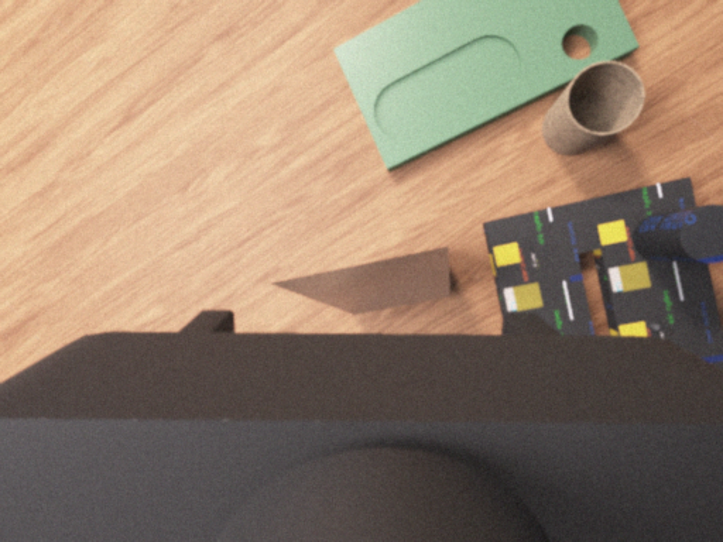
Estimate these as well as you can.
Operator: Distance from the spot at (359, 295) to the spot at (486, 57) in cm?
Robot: 21.7
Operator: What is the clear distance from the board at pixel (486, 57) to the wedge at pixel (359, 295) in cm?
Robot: 7.3
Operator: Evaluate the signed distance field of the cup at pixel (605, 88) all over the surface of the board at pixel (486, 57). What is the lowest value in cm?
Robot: 0.8
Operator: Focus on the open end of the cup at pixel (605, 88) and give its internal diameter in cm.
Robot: 4.5
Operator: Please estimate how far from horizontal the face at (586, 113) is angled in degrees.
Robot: 0
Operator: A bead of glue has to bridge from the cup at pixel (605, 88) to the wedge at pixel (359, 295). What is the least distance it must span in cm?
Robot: 11.8
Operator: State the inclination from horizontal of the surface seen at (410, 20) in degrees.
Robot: 0
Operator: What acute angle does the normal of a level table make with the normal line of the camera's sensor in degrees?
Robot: 10
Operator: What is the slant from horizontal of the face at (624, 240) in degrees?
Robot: 1
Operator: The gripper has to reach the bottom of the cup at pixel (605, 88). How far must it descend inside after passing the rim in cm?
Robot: 6.2
